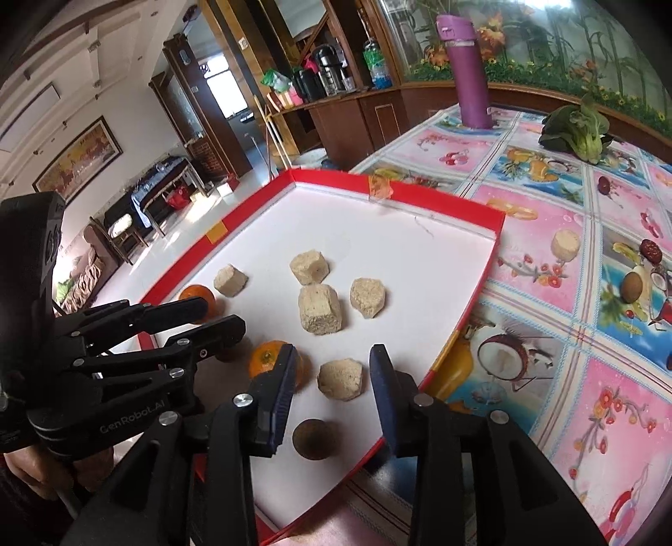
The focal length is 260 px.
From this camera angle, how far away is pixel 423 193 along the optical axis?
0.672 feet

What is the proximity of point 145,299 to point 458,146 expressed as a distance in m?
0.457

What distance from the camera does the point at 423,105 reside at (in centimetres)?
105.6

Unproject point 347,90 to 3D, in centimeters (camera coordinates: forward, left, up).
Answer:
(124.1, -9.1, 116.2)

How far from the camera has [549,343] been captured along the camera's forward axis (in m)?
0.114

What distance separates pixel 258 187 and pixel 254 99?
1.210 meters

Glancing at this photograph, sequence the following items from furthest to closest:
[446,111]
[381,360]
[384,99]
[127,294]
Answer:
[127,294] > [384,99] > [446,111] > [381,360]

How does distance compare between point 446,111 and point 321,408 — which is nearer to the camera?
point 321,408

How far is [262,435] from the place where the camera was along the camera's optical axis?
0.065 metres

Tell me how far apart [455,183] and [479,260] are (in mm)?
126

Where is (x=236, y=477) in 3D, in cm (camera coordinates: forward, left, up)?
(4.6, 2.3, -4.6)

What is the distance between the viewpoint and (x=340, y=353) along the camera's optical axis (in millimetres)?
156

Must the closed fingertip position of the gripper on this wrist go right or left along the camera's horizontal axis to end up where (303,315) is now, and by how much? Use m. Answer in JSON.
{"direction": "left", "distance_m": 0.019}

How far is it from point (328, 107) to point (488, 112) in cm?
124.2

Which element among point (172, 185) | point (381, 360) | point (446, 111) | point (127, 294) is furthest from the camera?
point (172, 185)

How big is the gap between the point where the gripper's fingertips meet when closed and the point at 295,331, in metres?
0.054

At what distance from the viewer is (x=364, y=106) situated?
3.786 feet

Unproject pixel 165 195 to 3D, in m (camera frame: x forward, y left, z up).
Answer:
(3.333, 2.683, 1.420)

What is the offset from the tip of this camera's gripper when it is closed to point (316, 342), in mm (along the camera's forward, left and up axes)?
(36, 12, -2)

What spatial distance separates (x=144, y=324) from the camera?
0.458 ft

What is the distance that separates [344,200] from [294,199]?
0.226 feet

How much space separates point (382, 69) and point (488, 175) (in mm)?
1268

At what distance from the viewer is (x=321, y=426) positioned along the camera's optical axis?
4.60 inches

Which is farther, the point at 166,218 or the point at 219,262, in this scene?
the point at 166,218

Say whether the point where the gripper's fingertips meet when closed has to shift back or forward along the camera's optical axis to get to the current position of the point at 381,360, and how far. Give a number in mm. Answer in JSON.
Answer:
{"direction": "back", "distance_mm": 24}

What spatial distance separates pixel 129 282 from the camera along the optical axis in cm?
246.0

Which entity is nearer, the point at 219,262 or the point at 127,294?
the point at 219,262
